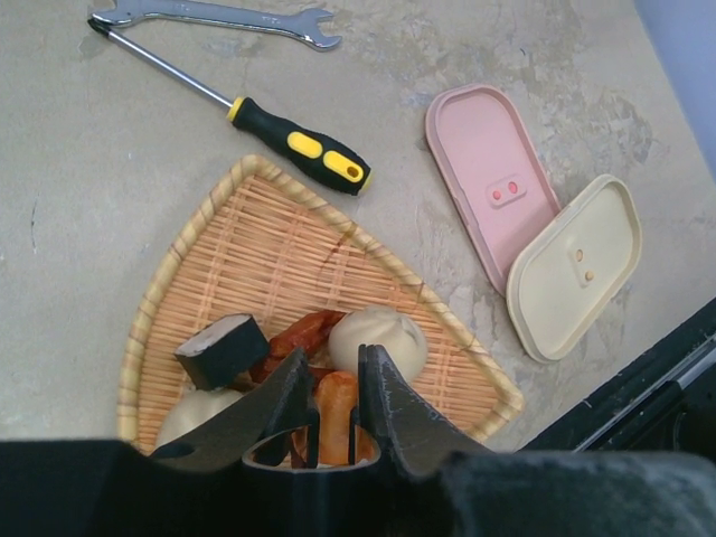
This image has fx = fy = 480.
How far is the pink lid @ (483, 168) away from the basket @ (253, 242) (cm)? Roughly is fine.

~21 centimeters

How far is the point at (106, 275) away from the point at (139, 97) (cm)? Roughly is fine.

~12 centimeters

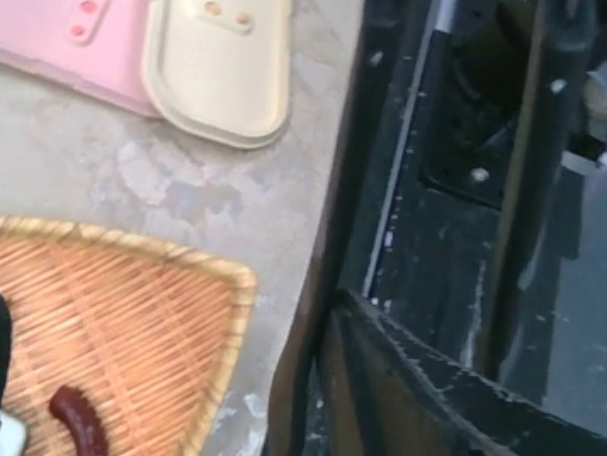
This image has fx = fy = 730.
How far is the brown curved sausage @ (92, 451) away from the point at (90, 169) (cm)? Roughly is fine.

~16 centimeters

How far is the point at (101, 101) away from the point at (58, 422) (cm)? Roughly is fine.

~19 centimeters

